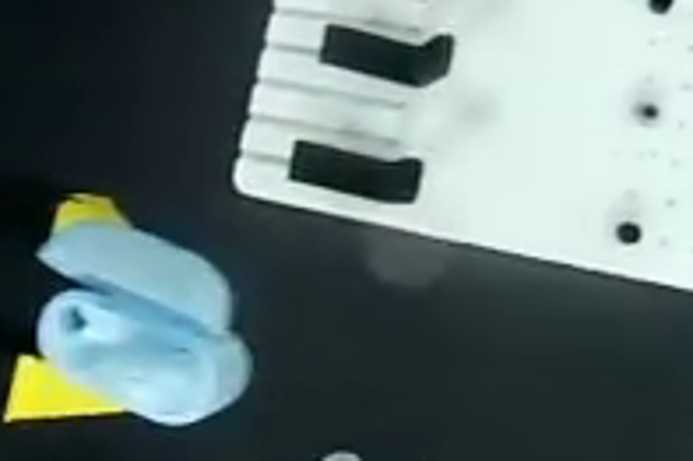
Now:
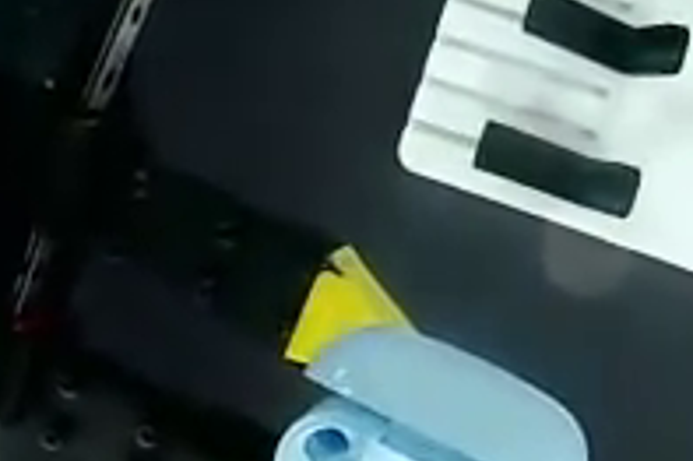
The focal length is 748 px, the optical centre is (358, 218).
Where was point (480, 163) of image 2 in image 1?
[295, 177]
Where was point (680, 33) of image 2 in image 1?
[447, 41]
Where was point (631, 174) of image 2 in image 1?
[414, 165]
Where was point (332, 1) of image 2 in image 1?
[174, 62]
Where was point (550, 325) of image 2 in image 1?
[380, 314]
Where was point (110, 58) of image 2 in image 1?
out of view
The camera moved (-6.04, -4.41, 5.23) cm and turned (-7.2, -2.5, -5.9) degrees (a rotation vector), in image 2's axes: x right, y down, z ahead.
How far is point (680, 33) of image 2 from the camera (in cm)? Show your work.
Same point in image 1: (447, 41)
Lens distortion: too large to triangulate
Estimated depth ≈ 26.1 cm
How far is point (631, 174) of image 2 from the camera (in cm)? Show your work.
Same point in image 1: (414, 165)
Lens distortion: too large to triangulate
Estimated depth ≈ 26.8 cm
